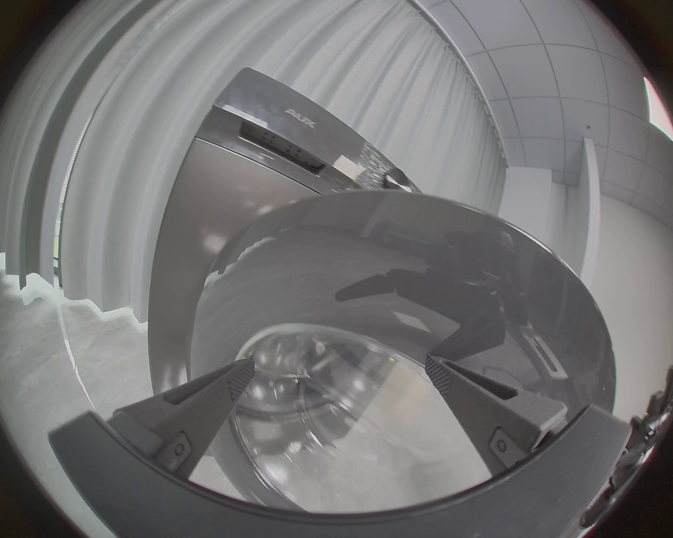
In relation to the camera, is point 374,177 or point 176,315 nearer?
point 176,315

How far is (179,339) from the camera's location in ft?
0.675

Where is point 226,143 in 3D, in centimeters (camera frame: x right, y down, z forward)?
(-12.9, -14.8, 16.9)

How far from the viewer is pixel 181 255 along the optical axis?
0.185 meters

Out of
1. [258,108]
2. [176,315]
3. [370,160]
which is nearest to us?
[258,108]

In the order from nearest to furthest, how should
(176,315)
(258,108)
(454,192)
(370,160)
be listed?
(258,108) < (176,315) < (370,160) < (454,192)

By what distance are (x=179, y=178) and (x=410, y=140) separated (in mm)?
1223

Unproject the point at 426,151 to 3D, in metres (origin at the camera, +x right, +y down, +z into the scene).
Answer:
(0.612, -0.794, 1.013)

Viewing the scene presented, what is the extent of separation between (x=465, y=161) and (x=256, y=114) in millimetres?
1860

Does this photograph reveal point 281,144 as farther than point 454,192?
No

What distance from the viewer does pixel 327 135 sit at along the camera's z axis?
0.217m

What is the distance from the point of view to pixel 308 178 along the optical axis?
0.744 ft

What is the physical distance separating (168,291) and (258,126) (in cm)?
23.8

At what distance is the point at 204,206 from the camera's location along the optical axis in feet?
0.599

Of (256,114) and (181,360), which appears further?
(181,360)

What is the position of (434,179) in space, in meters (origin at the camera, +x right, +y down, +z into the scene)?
(0.707, -0.634, 1.117)

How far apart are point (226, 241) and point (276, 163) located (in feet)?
0.382

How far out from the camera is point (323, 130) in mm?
212

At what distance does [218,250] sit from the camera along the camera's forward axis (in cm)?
20.7

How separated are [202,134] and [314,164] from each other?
149 mm

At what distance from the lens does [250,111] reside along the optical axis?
6.37 inches

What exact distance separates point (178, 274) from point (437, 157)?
5.044 ft

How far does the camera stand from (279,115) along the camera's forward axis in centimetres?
17.9
